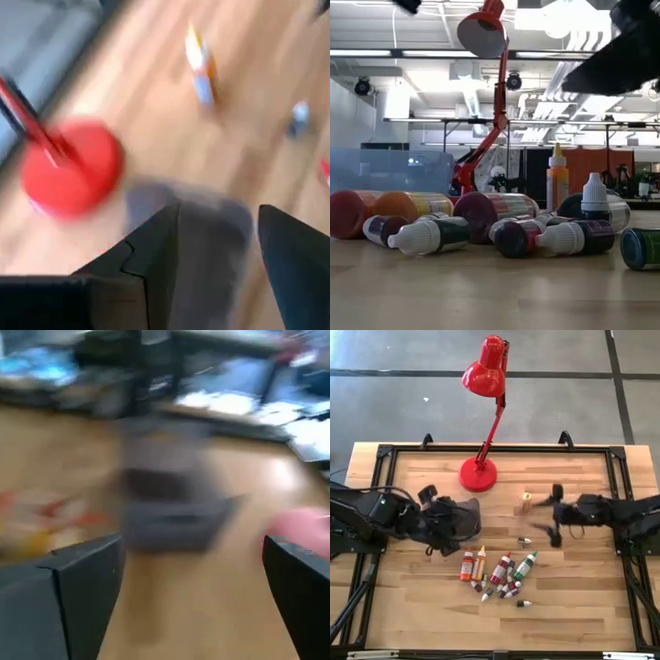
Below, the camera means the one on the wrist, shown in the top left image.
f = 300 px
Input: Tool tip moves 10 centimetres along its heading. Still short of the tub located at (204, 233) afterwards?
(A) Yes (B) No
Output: (A)
